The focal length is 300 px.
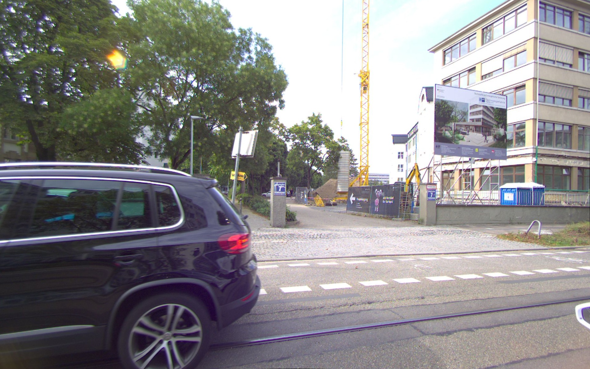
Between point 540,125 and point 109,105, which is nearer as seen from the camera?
point 109,105

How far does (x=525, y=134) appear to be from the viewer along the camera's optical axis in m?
36.5

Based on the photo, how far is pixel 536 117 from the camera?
98.1 ft

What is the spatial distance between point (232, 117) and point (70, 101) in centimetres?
896

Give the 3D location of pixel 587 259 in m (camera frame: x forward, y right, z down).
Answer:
(7.54, 7.24, 1.73)

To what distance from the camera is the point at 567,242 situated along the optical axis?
34.8 ft

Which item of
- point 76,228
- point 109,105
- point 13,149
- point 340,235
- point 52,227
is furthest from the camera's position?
point 13,149

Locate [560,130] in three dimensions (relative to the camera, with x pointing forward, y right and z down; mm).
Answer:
(31261, 27223, -5620)

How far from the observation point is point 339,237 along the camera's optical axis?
408 inches

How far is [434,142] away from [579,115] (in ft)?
93.1

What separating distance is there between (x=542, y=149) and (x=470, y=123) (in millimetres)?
20342

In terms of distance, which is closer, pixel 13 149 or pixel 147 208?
pixel 147 208

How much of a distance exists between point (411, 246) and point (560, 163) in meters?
32.8

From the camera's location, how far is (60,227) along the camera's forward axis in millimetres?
2762

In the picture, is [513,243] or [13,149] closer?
[513,243]

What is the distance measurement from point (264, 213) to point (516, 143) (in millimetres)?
44033

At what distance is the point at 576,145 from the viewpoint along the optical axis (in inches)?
1321

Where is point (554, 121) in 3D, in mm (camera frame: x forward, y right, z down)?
(31108, 26484, -6410)

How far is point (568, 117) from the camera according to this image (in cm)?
3131

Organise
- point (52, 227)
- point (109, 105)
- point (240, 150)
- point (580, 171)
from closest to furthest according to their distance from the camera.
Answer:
point (52, 227) < point (240, 150) < point (109, 105) < point (580, 171)

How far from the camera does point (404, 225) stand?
13.4 m

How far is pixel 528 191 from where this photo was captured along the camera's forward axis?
18.5 metres

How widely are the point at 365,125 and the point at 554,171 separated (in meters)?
24.2
